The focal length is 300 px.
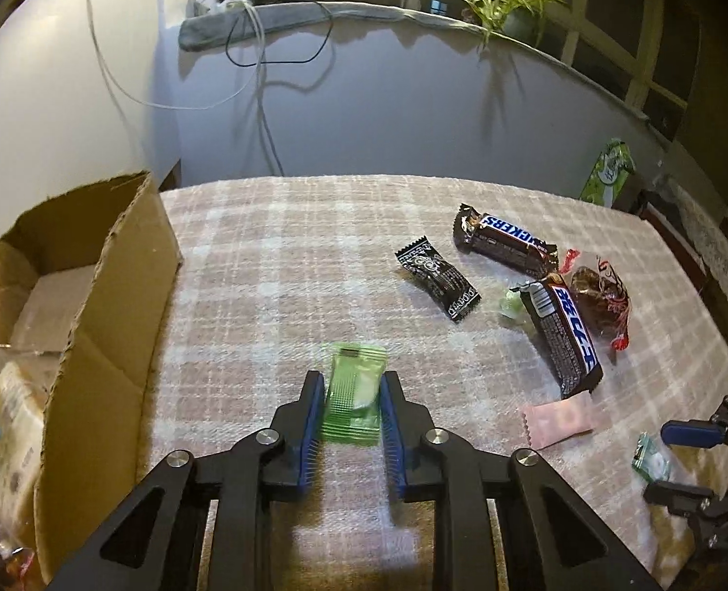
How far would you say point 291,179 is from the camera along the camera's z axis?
22.8 cm

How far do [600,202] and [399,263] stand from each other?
875 millimetres

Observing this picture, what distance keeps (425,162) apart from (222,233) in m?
0.59

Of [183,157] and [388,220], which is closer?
[388,220]

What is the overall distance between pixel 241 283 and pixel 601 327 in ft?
0.76

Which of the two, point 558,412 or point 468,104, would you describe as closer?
point 558,412

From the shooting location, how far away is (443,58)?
45.0 cm

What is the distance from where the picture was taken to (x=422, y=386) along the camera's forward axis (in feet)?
0.43

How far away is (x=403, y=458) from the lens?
7.2 cm

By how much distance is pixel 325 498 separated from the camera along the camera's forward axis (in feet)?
0.31

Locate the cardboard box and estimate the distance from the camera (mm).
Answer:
(111, 321), 82 mm

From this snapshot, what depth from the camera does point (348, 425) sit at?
11.2 centimetres

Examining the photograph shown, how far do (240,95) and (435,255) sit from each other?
0.55 m

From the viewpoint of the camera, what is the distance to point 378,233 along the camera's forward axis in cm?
19.4

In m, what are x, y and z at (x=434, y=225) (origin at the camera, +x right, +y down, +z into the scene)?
(0.051, -0.051, 0.207)

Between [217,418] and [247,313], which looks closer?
[217,418]

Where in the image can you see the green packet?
(356, 394)

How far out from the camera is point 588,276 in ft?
0.50

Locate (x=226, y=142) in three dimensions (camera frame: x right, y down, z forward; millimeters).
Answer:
(-293, -334, 533)
